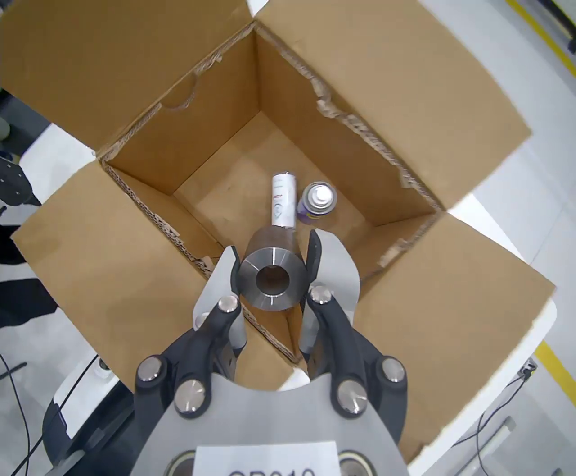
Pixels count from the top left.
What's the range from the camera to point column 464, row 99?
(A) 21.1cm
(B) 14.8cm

A

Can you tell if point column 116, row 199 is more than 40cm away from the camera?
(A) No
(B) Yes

A

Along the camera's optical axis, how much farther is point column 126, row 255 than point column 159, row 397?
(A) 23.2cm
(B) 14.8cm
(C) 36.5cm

B

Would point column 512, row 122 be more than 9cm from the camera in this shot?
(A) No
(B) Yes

B

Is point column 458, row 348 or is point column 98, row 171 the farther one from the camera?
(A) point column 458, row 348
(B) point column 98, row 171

B

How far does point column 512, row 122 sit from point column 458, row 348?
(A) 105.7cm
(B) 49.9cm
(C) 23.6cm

C

